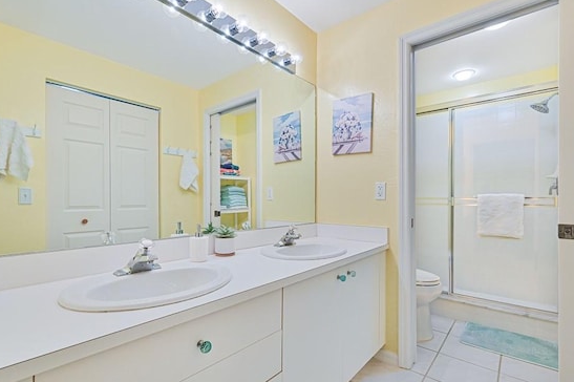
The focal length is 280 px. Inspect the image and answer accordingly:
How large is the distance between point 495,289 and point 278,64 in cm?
266

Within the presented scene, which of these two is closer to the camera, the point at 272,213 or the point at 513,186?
the point at 272,213

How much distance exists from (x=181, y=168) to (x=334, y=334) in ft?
3.50

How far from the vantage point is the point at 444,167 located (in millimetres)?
2898

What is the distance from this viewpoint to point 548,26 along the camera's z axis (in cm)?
189

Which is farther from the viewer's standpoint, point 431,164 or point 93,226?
point 431,164

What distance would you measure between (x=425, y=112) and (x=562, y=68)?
5.88 feet

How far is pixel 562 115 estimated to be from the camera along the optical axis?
1286 millimetres

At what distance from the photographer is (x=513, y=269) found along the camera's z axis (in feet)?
7.98

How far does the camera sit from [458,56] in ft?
7.47

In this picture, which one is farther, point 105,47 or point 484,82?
point 484,82

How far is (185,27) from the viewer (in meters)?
1.41

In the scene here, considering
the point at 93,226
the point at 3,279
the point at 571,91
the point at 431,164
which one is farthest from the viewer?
the point at 431,164

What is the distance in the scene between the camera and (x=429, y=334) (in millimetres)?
2022

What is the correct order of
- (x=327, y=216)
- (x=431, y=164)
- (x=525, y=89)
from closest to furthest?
1. (x=327, y=216)
2. (x=525, y=89)
3. (x=431, y=164)

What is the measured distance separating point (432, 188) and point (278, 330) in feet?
8.43

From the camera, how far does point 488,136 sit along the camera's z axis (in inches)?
105

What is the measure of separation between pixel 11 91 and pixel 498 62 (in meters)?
3.05

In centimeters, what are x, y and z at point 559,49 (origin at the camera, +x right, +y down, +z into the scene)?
(124, -64, 130)

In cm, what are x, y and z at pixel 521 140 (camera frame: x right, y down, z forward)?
(206, -44, 249)

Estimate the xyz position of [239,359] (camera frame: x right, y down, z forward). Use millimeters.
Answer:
(-145, 519, 847)

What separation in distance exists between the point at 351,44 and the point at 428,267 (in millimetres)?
2285

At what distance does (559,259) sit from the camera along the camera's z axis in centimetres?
127
